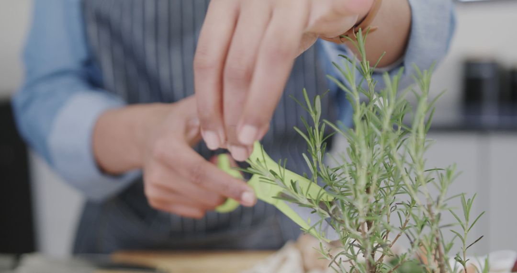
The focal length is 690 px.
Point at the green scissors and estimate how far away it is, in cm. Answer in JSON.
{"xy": [277, 190], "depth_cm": 78.5}
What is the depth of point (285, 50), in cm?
68.5
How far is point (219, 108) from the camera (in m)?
0.722
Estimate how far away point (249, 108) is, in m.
0.695
